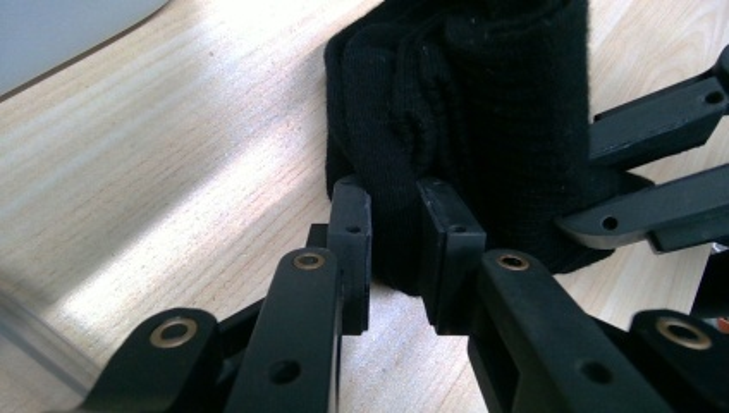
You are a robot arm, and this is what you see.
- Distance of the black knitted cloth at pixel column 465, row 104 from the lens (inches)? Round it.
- 3 in.
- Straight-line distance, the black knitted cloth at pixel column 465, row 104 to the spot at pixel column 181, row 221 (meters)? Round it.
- Approximately 0.08 m.
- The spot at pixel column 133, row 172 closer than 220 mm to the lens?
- Yes.
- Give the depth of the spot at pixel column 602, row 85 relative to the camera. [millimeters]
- Close to 179 mm.
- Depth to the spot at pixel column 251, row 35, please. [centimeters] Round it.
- Close to 11 cm.
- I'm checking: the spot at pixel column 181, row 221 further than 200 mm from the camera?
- No.
